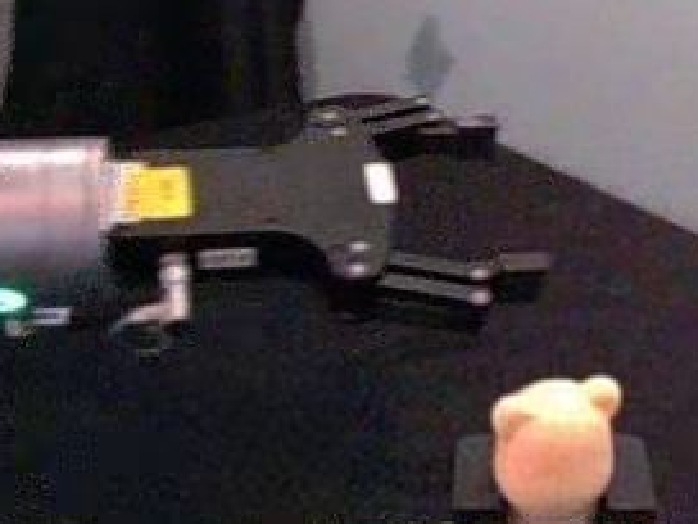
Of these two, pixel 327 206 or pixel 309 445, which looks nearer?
pixel 327 206

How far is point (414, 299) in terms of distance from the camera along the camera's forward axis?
346 millimetres

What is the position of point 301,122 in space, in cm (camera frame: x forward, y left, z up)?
(82.1, 3.7, 11.3)

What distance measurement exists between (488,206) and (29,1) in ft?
1.59

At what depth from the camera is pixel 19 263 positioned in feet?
1.12

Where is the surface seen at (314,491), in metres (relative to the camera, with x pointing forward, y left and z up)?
(0.430, 0.013, -0.092)

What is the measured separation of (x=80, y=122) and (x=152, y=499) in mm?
610

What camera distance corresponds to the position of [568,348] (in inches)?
20.17

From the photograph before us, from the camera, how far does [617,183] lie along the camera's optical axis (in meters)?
0.67

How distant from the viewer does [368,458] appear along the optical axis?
448 mm

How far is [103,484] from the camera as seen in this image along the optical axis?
0.45 metres

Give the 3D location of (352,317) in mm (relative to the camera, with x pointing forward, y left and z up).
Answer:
(358, -2, -19)

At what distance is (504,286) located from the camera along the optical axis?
1.156ft

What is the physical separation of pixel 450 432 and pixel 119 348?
0.596 ft

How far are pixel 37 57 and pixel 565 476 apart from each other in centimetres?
88.1

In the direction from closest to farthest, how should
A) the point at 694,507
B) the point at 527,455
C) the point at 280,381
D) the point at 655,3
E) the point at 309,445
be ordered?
the point at 527,455, the point at 694,507, the point at 309,445, the point at 280,381, the point at 655,3

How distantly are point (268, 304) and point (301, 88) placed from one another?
50.5 centimetres

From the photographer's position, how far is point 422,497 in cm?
42.3

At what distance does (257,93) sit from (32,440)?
0.58m

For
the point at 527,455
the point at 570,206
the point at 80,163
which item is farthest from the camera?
the point at 570,206

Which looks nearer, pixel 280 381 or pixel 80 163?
pixel 80 163

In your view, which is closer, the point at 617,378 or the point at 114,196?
the point at 114,196

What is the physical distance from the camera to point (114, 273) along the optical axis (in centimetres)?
35.3
